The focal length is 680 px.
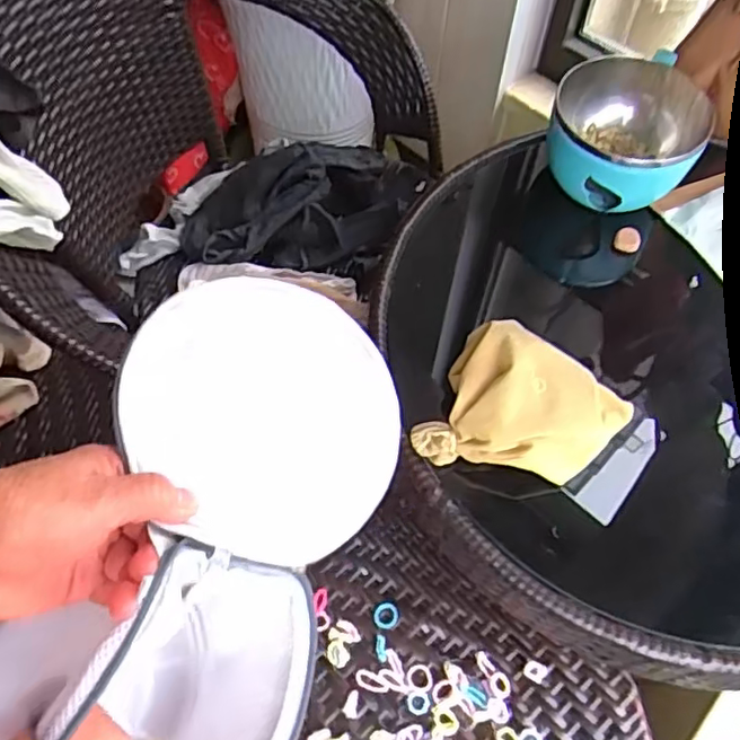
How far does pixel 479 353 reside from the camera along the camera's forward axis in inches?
21.91

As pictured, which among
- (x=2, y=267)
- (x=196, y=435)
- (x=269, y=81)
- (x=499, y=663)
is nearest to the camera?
(x=196, y=435)

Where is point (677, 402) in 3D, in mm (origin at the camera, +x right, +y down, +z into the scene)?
(612, 64, 1354)

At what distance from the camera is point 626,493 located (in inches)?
54.94

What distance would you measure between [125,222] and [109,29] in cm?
21.6

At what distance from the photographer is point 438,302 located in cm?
156.9

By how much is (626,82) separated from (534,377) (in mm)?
366

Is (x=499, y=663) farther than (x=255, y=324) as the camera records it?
Yes

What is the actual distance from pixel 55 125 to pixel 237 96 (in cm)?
59.9

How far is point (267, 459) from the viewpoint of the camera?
0.390 m

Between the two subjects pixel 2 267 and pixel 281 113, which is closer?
pixel 2 267

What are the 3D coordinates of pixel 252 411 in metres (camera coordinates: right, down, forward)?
(-0.069, 0.024, 0.396)

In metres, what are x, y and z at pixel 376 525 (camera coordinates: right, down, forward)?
(0.006, 0.160, 0.700)

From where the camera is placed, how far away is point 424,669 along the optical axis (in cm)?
63.3

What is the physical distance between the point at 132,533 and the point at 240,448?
7.2cm

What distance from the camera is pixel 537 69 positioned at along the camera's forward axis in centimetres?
122.1

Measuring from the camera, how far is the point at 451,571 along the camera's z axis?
0.684m

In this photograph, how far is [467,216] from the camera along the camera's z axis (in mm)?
1477

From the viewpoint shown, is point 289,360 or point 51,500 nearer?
point 51,500

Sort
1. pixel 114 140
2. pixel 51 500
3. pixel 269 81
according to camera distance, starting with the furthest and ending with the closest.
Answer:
pixel 269 81 → pixel 114 140 → pixel 51 500

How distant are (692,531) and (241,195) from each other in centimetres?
111.8

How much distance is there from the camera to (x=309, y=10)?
2.891ft

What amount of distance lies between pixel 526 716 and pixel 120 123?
77.7 centimetres
